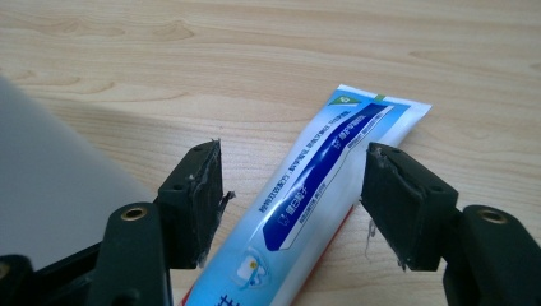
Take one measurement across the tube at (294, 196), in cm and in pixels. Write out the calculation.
Real span ≈ 4.0 cm
Endpoints: (270, 180), (337, 227)
Span in pixels = sqrt((337 - 270)^2 + (227 - 180)^2) = 82 px
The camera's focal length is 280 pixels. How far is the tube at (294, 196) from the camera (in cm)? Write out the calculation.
Distance from the camera = focal length * real span / span in pixels = 280 * 4.0 / 82 = 13.7 cm
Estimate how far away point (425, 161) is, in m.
0.162
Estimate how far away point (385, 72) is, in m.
0.196
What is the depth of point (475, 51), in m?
0.197
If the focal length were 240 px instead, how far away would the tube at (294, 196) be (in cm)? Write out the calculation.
Distance from the camera = focal length * real span / span in pixels = 240 * 4.0 / 82 = 11.7 cm
